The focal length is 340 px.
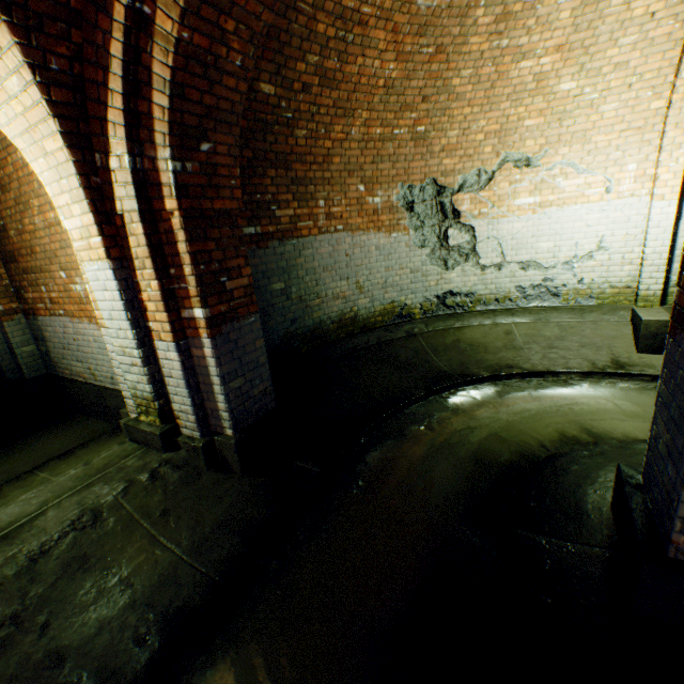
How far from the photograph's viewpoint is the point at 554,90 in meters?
4.77

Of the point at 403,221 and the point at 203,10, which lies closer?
the point at 203,10

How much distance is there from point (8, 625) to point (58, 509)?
830 mm

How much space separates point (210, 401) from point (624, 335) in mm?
6128

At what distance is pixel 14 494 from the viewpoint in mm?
3559

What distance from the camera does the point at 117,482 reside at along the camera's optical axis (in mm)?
3047

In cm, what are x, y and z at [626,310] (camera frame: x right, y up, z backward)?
(462, 51, -554)

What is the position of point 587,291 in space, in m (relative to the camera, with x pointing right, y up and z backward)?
(4.15, 0.86, -5.78)

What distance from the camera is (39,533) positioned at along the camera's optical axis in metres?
2.56

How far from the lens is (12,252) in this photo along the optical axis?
5219mm

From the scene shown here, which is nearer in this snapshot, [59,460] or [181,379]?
[181,379]

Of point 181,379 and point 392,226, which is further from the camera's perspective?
point 392,226

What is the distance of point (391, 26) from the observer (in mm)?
3879

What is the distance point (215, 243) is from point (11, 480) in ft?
12.1

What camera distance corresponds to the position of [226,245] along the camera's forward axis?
124 inches

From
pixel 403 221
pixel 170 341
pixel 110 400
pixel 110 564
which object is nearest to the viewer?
pixel 110 564

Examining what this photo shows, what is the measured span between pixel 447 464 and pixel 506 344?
3.11m

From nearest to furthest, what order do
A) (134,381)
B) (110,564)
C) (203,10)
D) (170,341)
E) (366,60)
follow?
(203,10), (110,564), (170,341), (134,381), (366,60)

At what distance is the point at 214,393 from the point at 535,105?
19.2 feet

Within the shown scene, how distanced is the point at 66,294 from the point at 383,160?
4.94m

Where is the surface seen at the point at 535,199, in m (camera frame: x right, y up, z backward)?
(3.16, 2.32, -5.57)

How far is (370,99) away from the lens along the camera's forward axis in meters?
4.54

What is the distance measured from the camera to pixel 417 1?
3.71 m
